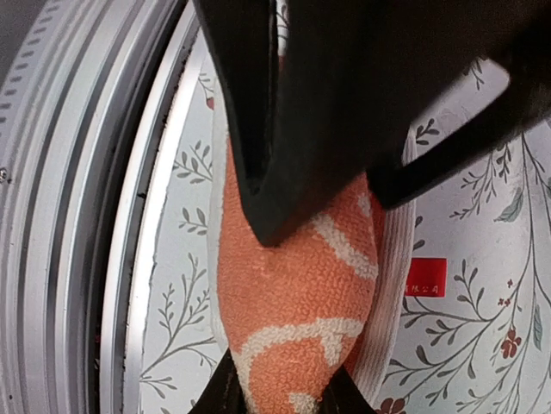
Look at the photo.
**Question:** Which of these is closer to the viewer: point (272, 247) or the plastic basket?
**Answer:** no plastic basket visible

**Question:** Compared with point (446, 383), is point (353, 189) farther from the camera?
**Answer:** no

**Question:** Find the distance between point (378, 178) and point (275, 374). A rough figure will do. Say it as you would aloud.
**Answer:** three inches

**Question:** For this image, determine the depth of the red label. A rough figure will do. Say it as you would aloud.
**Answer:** five inches

